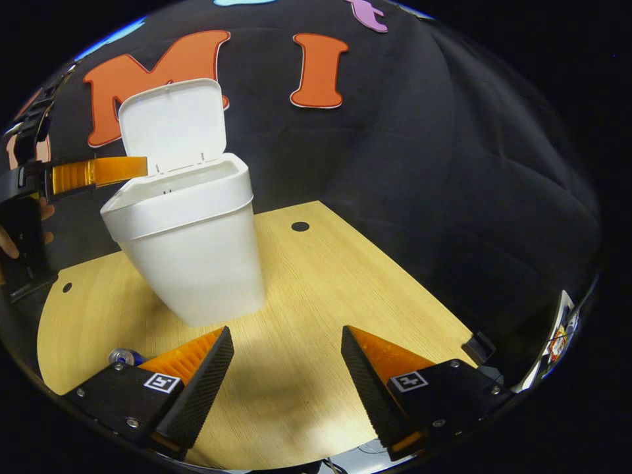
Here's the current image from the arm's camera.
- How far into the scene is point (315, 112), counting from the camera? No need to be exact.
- about 0.48 m
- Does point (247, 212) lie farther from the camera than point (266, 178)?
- no
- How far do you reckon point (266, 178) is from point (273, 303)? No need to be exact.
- about 0.38 m
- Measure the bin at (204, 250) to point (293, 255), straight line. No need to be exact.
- about 0.29 m
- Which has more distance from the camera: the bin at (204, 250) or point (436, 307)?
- point (436, 307)
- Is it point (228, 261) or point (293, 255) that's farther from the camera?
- point (293, 255)
